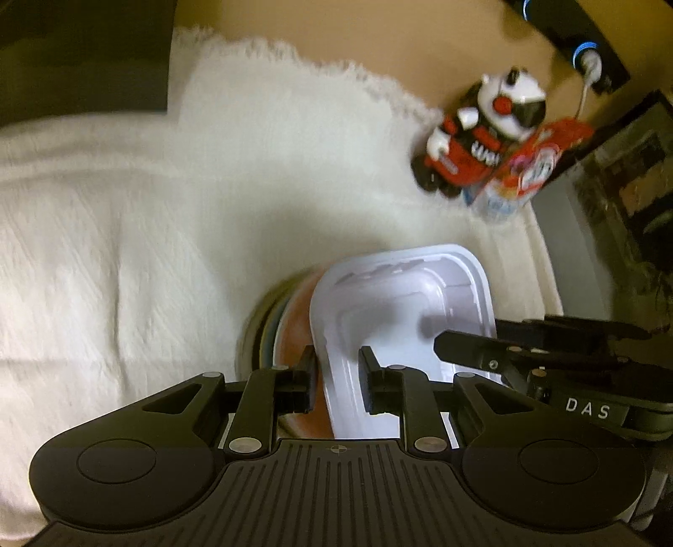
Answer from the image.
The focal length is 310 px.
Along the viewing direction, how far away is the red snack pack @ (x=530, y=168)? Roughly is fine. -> In this image, the depth of the red snack pack @ (x=530, y=168) is roughly 383 mm.
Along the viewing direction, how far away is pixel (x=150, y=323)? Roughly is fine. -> In this image, the depth of pixel (x=150, y=323) is roughly 229 mm.
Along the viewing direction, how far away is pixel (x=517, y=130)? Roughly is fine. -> In this image, the depth of pixel (x=517, y=130) is roughly 328 mm.
